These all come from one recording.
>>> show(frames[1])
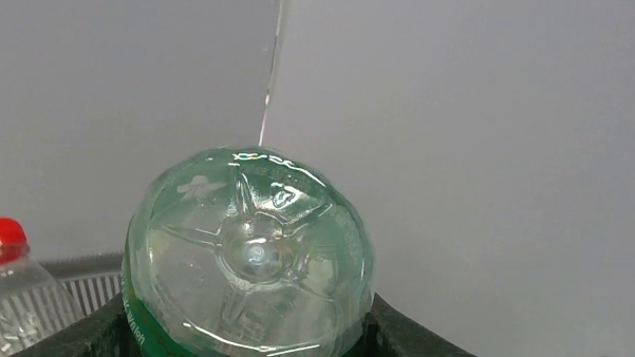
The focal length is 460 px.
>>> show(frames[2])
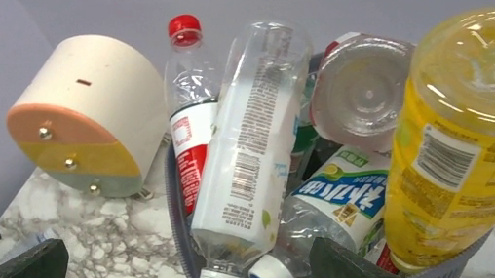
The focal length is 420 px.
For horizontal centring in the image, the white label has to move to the left.
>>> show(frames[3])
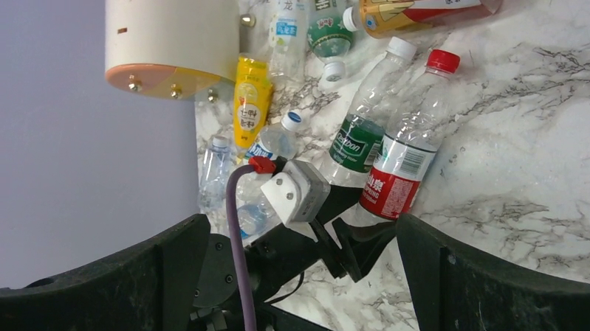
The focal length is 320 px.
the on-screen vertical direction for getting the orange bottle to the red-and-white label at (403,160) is down
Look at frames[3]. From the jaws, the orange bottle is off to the right as seen in the photo.
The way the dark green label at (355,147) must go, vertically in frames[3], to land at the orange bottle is up.
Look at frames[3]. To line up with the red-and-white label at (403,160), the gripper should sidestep right.
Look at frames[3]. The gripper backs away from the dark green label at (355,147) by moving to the left.
